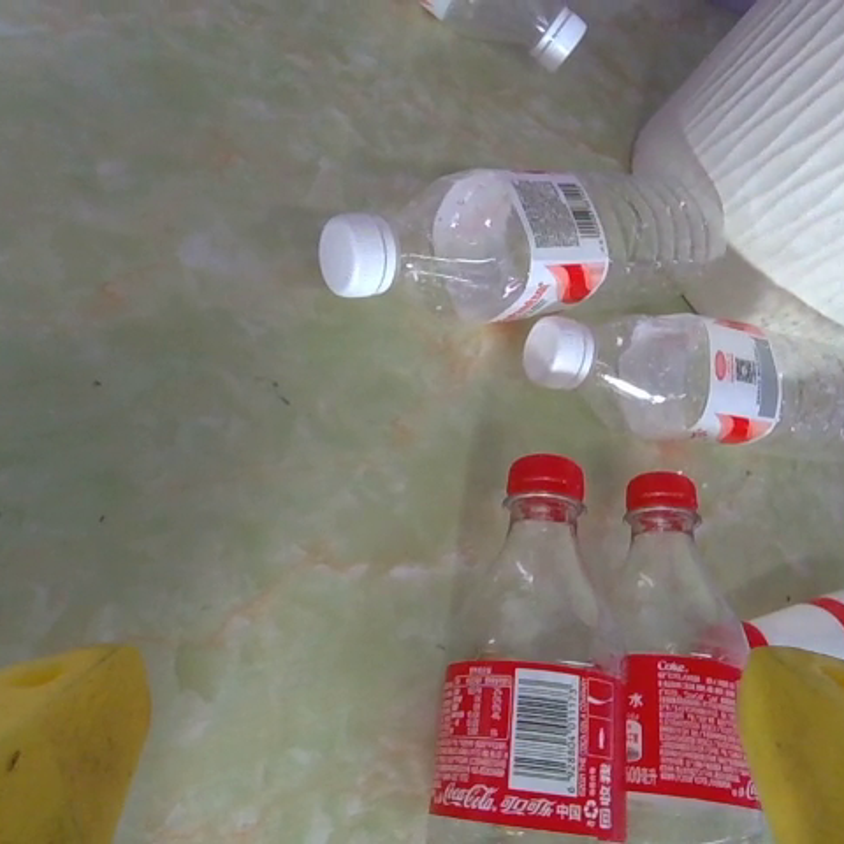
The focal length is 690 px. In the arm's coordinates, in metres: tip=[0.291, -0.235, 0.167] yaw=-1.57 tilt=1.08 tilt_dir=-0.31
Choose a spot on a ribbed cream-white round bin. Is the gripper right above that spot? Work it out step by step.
Ribbed cream-white round bin: at (839, 118)
Going straight down, the gripper lands at: (198, 713)
Offset right in the picture ≈ 0.230 m
Offset up in the picture ≈ 0.272 m
Picture right, in the arm's axes = (cos(yaw), sin(yaw)) = (cos(-1.57), sin(-1.57)) = (0.001, -1.000)
Picture up, in the arm's axes = (-sin(yaw), cos(yaw)) = (1.000, 0.001)
Move = offset right × picture right + offset up × picture up = 0.230 × (0.001, -1.000) + 0.272 × (1.000, 0.001) = (0.272, -0.230) m
New position = tip + move = (0.291, -0.235) + (0.272, -0.230) = (0.563, -0.465) m
Distance to move = √(0.272² + (-0.230)²) = 0.356 m
Lined up (within 0.02 m)? 0.356 ≥ 0.02, so no
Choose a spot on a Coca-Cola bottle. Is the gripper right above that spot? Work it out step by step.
Coca-Cola bottle: at (690, 786)
Going straight down, the gripper lands at: (198, 713)
Offset right in the picture ≈ 0.148 m
Offset up in the picture ≈ -0.018 m
Picture right, in the arm's axes = (cos(yaw), sin(yaw)) = (cos(-1.57), sin(-1.57)) = (0.001, -1.000)
Picture up, in the arm's axes = (-sin(yaw), cos(yaw)) = (1.000, 0.001)
Move = offset right × picture right + offset up × picture up = 0.148 × (0.001, -1.000) + (-0.018) × (1.000, 0.001) = (-0.018, -0.148) m
New position = tip + move = (0.291, -0.235) + (-0.018, -0.148) = (0.273, -0.383) m
Distance to move = √((-0.018)² + (-0.148)²) = 0.149 m
Lined up (within 0.02 m)? 0.149 ≥ 0.02, so no
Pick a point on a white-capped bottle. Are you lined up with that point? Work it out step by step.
White-capped bottle: at (494, 245)
Going straight down, the gripper lands at: (198, 713)
Offset right in the picture ≈ 0.075 m
Offset up in the picture ≈ 0.177 m
Picture right, in the arm's axes = (cos(yaw), sin(yaw)) = (cos(-1.57), sin(-1.57)) = (0.001, -1.000)
Picture up, in the arm's axes = (-sin(yaw), cos(yaw)) = (1.000, 0.001)
Move = offset right × picture right + offset up × picture up = 0.075 × (0.001, -1.000) + 0.177 × (1.000, 0.001) = (0.177, -0.075) m
New position = tip + move = (0.291, -0.235) + (0.177, -0.075) = (0.468, -0.310) m
Distance to move = √(0.177² + (-0.075)²) = 0.192 m
Lined up (within 0.02 m)? 0.192 ≥ 0.02, so no
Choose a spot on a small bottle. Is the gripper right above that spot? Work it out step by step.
Small bottle: at (683, 377)
Going straight down, the gripper lands at: (198, 713)
Offset right in the picture ≈ 0.180 m
Offset up in the picture ≈ 0.150 m
Picture right, in the arm's axes = (cos(yaw), sin(yaw)) = (cos(-1.57), sin(-1.57)) = (0.001, -1.000)
Picture up, in the arm's axes = (-sin(yaw), cos(yaw)) = (1.000, 0.001)
Move = offset right × picture right + offset up × picture up = 0.180 × (0.001, -1.000) + 0.150 × (1.000, 0.001) = (0.150, -0.180) m
New position = tip + move = (0.291, -0.235) + (0.150, -0.180) = (0.441, -0.415) m
Distance to move = √(0.150² + (-0.180)²) = 0.234 m
Lined up (within 0.02 m)? 0.234 ≥ 0.02, so no
